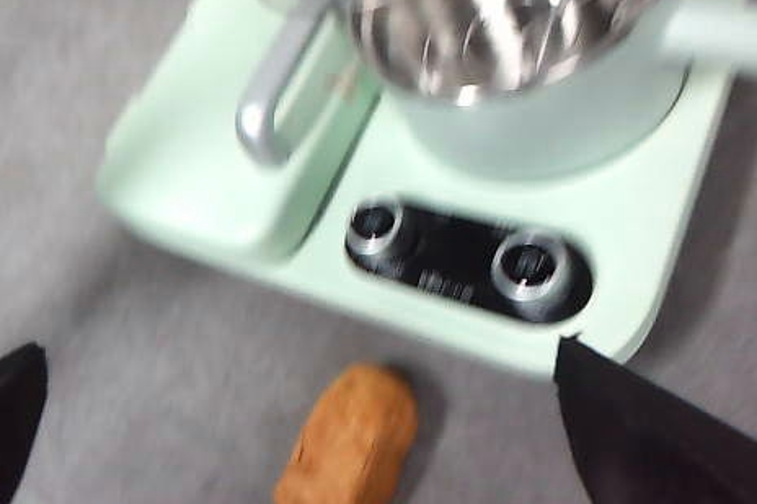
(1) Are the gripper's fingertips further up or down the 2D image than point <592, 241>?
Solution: down
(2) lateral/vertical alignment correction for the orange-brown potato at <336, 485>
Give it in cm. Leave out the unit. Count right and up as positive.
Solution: (1.7, -19.4)
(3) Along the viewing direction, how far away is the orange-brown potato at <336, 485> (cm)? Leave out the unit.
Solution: 36.2
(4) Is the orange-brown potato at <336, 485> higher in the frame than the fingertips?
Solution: no
